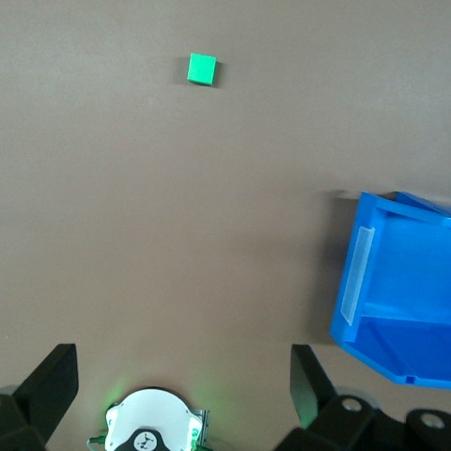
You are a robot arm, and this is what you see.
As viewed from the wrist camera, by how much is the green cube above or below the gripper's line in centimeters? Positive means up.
+25.3
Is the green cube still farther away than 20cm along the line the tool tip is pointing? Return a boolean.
true
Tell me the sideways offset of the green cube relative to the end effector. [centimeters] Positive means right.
+0.4
